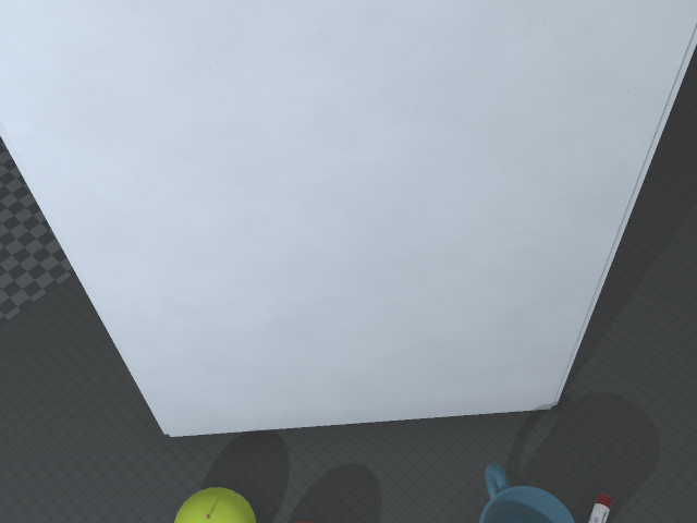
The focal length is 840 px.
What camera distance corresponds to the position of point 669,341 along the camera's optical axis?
2.977 ft

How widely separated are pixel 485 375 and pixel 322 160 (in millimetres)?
346

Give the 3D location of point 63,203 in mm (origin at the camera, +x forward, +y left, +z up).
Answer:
(551, 187, 38)

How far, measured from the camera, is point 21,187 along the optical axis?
2.23m

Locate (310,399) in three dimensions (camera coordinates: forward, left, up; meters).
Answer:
(0.815, 0.036, -0.134)

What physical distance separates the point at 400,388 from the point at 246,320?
194mm

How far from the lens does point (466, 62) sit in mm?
472

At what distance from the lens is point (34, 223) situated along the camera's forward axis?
2.16 meters

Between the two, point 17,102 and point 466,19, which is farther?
point 17,102

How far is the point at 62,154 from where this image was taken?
20.18 inches

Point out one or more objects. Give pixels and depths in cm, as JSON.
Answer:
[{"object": "mug", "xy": [520, 502], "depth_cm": 76.4}]

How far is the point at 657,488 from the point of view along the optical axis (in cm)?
81.7

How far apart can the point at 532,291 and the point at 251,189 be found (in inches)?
10.11

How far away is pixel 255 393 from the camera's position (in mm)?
797

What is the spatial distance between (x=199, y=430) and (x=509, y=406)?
0.32 m

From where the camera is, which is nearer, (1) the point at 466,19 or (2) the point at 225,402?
(1) the point at 466,19

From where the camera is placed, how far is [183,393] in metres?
0.79

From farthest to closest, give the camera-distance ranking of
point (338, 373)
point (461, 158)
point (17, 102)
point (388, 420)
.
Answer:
point (388, 420) → point (338, 373) → point (461, 158) → point (17, 102)
